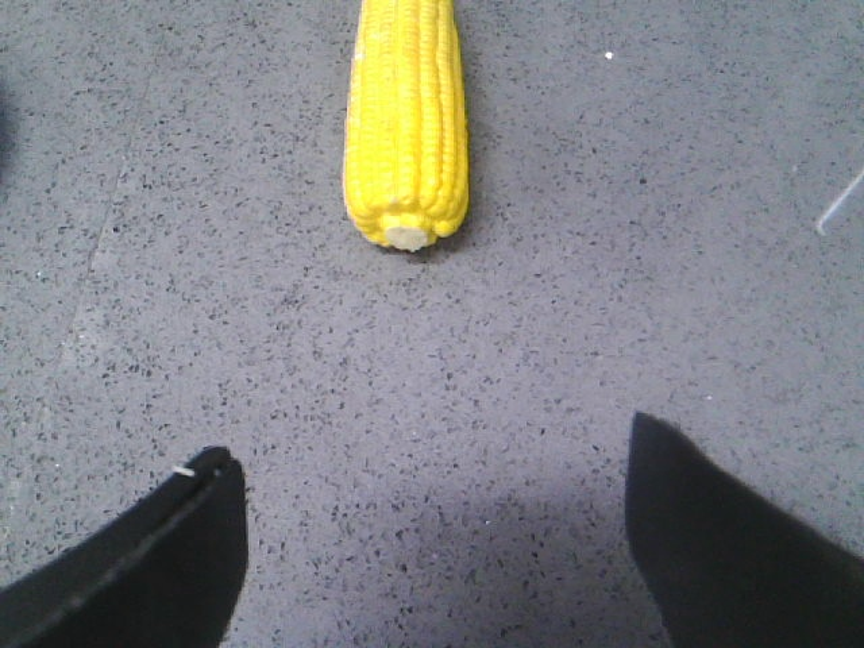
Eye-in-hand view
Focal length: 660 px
Prompt: How much higher or lower than the tool line is the corn at pixel (407, 131), as seen by the wrist camera?
Response: Up 0.044 meters

Prompt: Lateral shift needed to align the end effector with the corn at pixel (407, 131)?
Response: Left 0.012 meters

Prompt: Does the TCP fall short of the corn at pixel (407, 131) after 0.09 meters along its heading?
Response: Yes

